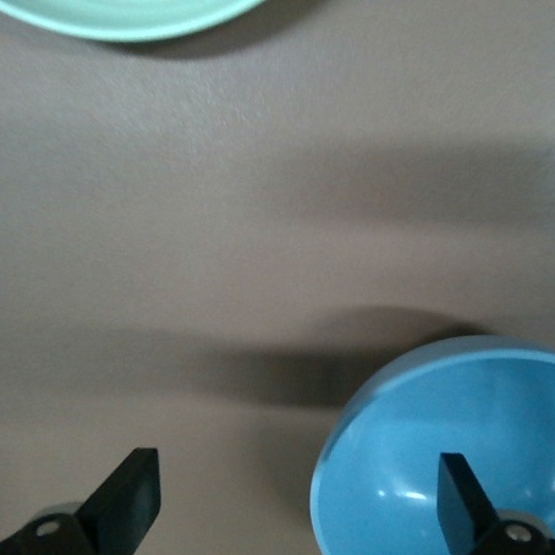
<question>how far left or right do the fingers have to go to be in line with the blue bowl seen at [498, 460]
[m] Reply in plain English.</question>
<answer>0.087 metres to the right or so.</answer>
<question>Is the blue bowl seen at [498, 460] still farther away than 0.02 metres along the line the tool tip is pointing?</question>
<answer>Yes.</answer>
